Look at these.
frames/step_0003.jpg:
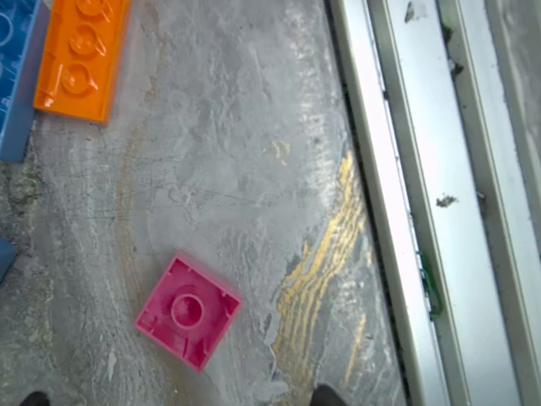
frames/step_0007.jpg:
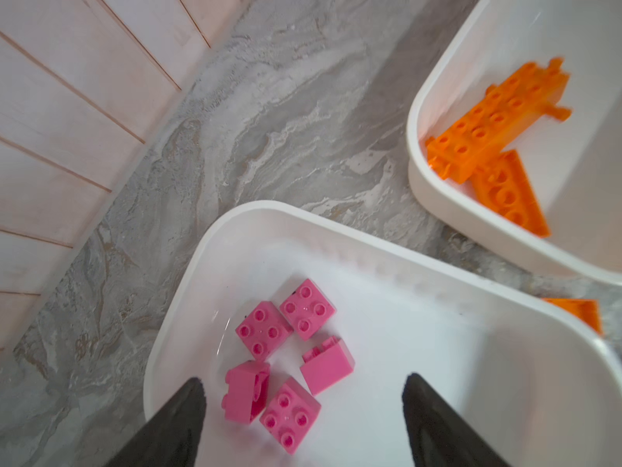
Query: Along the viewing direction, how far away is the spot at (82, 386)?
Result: 0.240 m
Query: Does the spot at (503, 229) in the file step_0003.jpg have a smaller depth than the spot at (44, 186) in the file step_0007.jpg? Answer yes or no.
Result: Yes
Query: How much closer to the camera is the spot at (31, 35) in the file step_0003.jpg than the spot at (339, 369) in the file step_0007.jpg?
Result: 0.043 m
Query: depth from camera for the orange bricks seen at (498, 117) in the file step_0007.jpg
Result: 0.193 m
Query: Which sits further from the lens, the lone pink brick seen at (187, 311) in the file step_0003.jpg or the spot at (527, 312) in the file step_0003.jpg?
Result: The spot at (527, 312) in the file step_0003.jpg
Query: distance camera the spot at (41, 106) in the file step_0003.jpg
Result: 0.140 m
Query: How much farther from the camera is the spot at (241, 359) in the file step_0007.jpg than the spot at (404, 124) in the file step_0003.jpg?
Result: 0.030 m
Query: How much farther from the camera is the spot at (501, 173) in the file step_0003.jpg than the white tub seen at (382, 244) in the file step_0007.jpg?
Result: 0.037 m
